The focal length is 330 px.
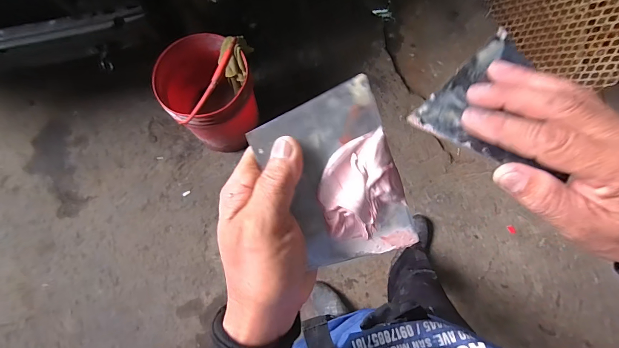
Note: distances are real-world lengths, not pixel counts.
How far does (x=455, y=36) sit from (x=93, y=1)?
143.3 centimetres

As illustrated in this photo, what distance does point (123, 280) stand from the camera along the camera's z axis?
1.294 metres

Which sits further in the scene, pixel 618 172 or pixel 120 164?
pixel 120 164

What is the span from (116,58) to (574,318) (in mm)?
2035

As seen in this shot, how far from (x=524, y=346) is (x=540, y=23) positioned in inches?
49.56

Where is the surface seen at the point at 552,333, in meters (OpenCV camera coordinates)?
(0.855, 0.563, 1.171)

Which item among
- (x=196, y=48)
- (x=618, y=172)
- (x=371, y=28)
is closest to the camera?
(x=618, y=172)

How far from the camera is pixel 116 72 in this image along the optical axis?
4.723ft

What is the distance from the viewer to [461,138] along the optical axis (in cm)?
20.9

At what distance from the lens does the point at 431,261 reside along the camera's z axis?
125.2 centimetres

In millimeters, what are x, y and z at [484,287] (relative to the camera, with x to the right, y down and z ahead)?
(632, 410, 1204)

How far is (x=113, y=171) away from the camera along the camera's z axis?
4.612 feet

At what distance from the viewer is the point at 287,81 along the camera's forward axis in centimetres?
144.3

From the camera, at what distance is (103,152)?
1.443m

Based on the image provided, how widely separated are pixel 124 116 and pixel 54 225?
52.2cm

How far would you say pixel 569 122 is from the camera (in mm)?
194

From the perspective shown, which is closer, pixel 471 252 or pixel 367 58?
pixel 471 252

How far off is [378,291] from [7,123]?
1.733 metres

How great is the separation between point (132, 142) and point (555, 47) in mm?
1793

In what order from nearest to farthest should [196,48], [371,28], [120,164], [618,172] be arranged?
[618,172]
[196,48]
[120,164]
[371,28]

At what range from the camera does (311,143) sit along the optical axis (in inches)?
8.80

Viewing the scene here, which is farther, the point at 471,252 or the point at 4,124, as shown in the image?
the point at 4,124

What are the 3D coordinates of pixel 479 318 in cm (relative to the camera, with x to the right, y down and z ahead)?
(59.8, 50.9, 117.2)
